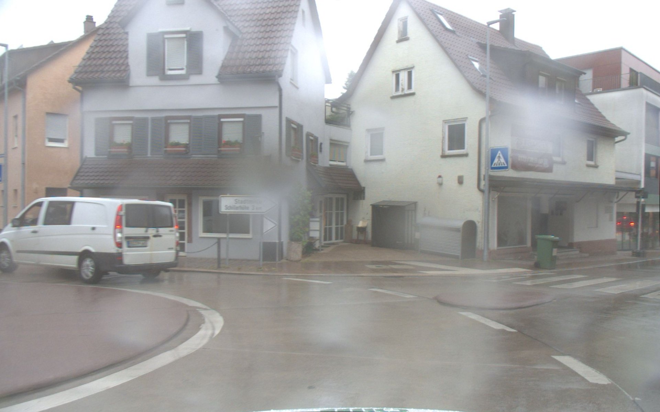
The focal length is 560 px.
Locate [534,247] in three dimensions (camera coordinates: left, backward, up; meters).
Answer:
(-7.95, -22.20, -1.69)

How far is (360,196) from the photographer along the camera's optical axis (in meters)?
25.3

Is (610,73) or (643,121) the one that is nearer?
(643,121)

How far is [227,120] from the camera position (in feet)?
58.9

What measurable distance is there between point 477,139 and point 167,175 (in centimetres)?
1110

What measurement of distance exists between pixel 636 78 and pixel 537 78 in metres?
18.9

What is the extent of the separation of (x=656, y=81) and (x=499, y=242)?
21.8m

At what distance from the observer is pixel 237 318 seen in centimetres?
784

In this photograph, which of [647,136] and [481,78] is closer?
[481,78]

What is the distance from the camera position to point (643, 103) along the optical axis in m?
32.0

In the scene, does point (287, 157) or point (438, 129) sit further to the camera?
point (438, 129)

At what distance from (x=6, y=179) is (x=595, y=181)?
2654 centimetres

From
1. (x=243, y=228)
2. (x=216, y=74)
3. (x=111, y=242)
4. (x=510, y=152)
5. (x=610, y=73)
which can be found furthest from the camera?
(x=610, y=73)

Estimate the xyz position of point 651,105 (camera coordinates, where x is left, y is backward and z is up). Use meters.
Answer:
(-19.60, -34.46, 5.78)

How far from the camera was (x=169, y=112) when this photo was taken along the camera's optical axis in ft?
60.2

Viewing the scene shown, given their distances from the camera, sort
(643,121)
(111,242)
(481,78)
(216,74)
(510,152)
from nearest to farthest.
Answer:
(111,242) → (216,74) → (510,152) → (481,78) → (643,121)

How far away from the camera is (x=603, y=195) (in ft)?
88.1

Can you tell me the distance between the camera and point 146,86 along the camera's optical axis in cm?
1841

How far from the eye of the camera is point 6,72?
2874 cm

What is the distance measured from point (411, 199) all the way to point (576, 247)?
8.01 m

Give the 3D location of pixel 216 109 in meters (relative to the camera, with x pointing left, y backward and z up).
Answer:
(3.86, -18.00, 2.87)

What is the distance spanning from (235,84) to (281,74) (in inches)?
67.3

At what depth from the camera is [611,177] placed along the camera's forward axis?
27581 mm
